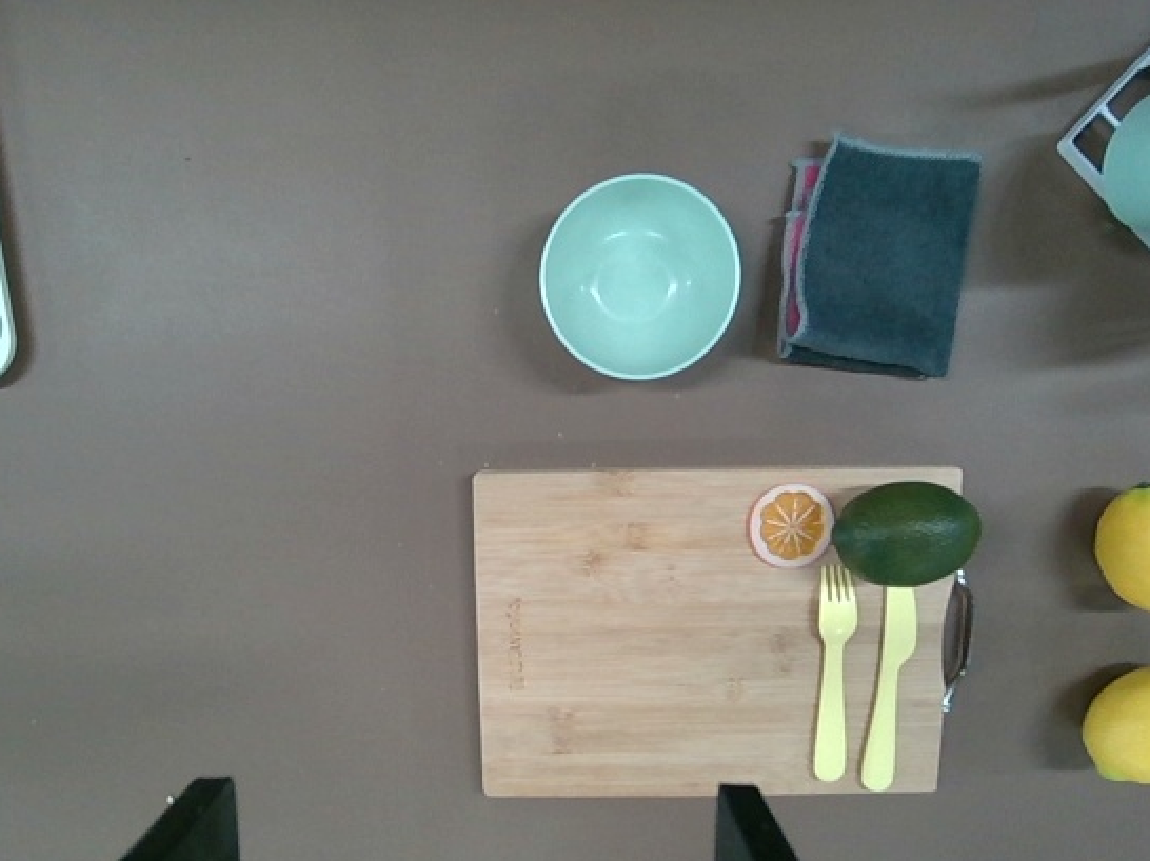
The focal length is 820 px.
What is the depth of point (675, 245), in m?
0.51
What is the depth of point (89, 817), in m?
0.62
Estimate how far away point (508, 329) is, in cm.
54.8
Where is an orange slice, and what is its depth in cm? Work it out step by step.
Position in the image: (792, 514)
Opposite edges: (790, 485), (790, 567)
Apparent span = 567 - 485 = 82 px
Real span ≈ 5.6 cm
Depth = focal length × real span / apparent span = 820 × 5.6 / 82 = 56.0 cm
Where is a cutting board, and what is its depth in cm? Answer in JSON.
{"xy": [647, 655], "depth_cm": 57.1}
